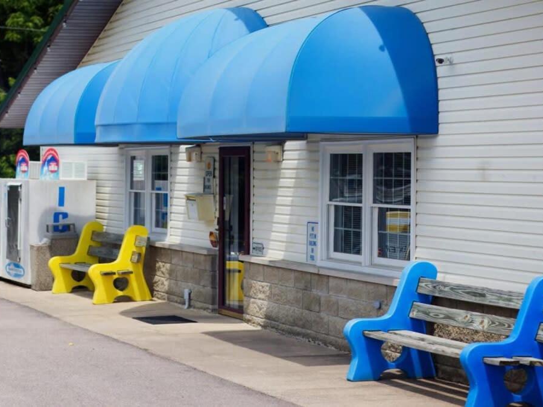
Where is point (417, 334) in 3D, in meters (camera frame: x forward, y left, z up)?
(9.57, -1.40, -1.26)

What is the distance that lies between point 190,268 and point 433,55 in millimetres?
6214

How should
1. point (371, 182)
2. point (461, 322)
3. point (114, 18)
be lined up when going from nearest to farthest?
point (461, 322), point (371, 182), point (114, 18)

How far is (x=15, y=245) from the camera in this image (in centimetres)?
1841

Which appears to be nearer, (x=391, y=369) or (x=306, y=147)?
(x=391, y=369)

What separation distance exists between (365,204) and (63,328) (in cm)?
459

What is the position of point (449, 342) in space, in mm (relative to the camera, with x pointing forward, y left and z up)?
(9128, -1624, -1274)

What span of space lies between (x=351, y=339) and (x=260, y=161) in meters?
4.56

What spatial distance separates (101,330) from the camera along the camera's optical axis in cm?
1325

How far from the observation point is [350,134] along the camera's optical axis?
11.2m

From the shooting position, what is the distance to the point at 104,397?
9098 mm

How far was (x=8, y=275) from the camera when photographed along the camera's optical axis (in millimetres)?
18837

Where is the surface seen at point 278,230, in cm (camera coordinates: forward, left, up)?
(1330, -9, -36)

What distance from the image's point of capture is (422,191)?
10.6 meters

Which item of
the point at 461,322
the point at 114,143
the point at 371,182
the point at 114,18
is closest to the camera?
the point at 461,322

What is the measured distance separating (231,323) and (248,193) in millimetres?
1858

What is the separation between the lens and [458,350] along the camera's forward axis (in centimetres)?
876

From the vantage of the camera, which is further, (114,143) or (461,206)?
(114,143)

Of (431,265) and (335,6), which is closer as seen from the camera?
(431,265)

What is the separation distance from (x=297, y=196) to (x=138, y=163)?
5394mm

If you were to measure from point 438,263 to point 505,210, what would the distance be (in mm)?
1141

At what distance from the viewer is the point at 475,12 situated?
10.1 metres

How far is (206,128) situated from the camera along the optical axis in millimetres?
11688
